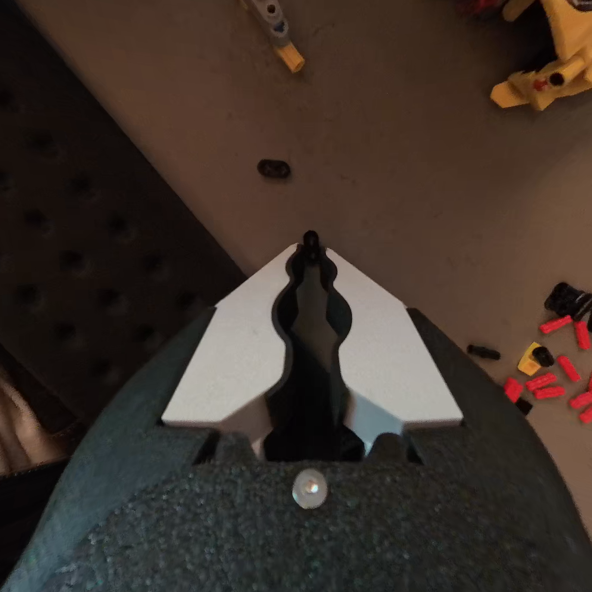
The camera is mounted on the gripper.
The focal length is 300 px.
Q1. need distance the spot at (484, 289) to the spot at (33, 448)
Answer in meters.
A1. 0.28

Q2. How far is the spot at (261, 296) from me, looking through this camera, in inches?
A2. 4

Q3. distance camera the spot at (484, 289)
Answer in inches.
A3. 6

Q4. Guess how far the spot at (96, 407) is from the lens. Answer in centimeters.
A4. 15

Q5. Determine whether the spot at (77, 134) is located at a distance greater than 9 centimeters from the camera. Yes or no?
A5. yes

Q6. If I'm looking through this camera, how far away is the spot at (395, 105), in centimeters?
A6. 14

